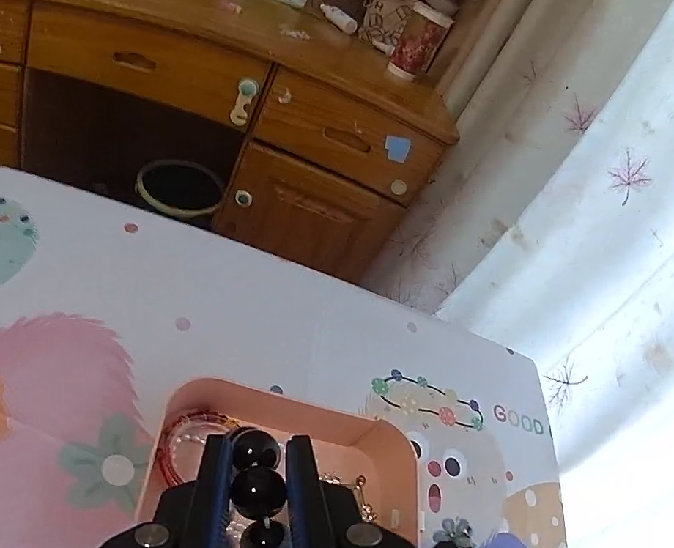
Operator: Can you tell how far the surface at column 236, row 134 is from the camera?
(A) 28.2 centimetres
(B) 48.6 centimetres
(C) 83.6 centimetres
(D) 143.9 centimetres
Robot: C
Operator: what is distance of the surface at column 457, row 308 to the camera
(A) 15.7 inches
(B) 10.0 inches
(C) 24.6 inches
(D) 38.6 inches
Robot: C
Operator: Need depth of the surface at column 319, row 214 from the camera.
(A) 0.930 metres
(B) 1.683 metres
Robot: A
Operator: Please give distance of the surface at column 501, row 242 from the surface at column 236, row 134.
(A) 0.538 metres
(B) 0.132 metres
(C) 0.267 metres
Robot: A
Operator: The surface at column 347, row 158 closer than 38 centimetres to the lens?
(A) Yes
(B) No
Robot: B
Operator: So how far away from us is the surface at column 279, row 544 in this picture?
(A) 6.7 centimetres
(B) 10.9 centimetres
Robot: B
